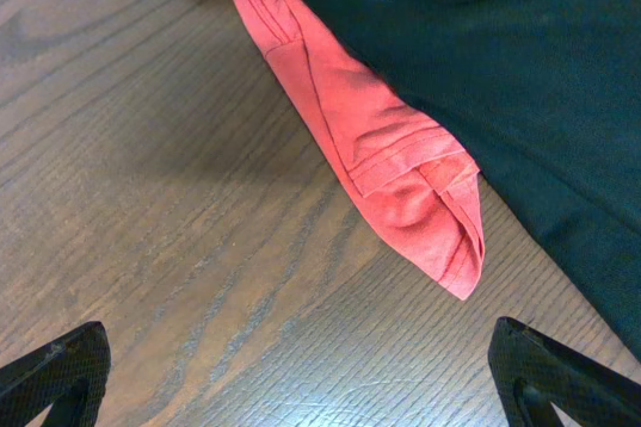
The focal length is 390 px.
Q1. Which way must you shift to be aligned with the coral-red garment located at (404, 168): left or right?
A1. Right

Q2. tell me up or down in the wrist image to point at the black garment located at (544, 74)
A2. Up

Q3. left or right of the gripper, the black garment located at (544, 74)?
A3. Right

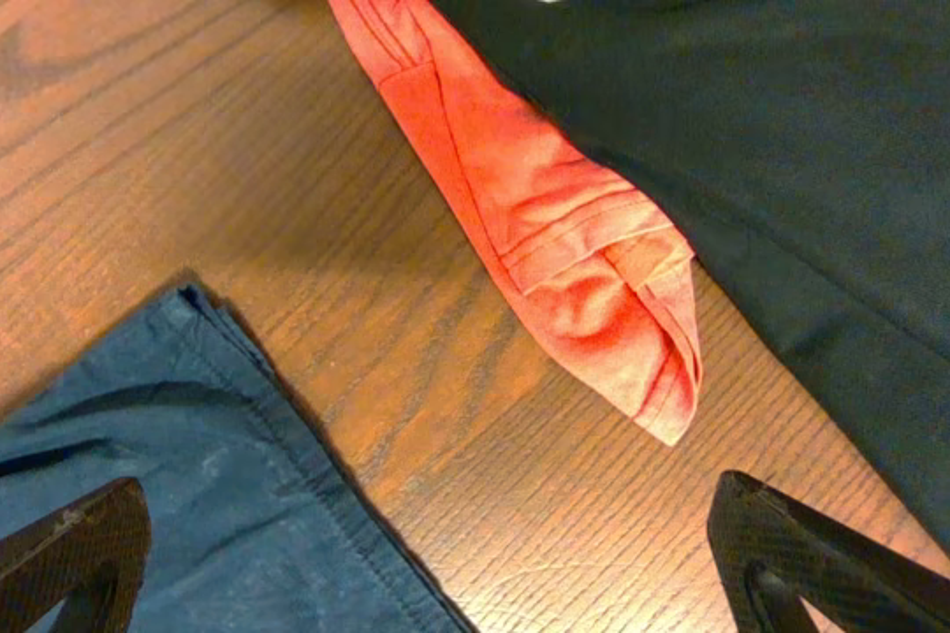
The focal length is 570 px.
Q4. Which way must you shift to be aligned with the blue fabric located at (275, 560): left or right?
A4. Left

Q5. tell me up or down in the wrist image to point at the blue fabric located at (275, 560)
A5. Down

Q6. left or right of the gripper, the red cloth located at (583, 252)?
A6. Right

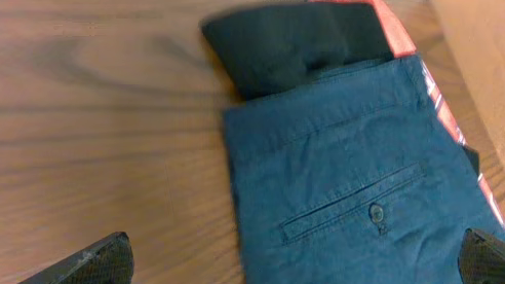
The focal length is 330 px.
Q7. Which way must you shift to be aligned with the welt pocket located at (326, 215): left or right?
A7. Right

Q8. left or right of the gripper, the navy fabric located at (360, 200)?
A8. Right

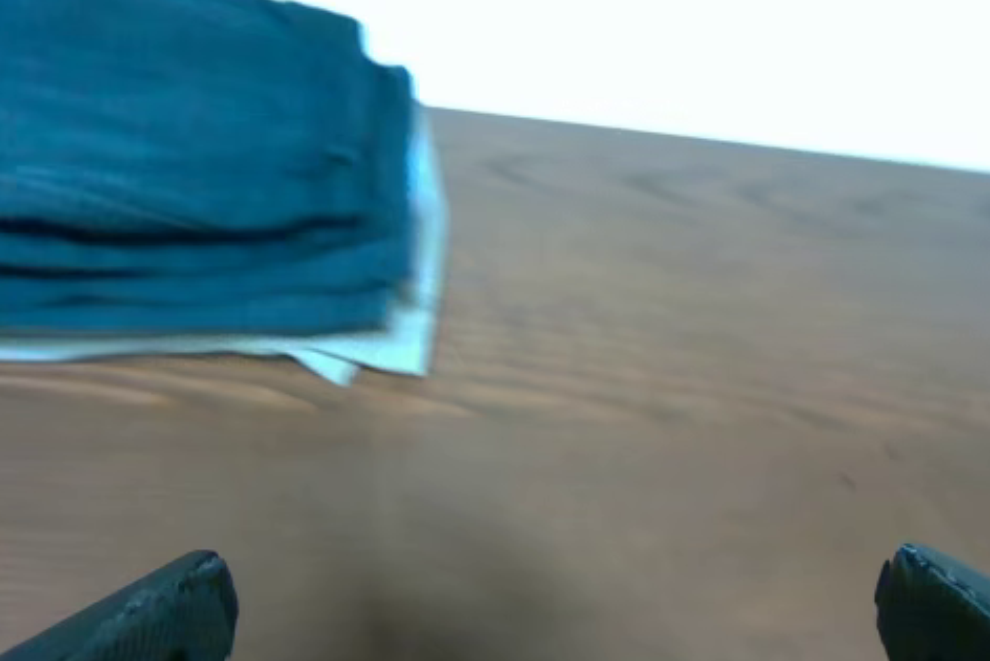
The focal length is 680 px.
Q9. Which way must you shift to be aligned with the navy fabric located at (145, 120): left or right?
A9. Left

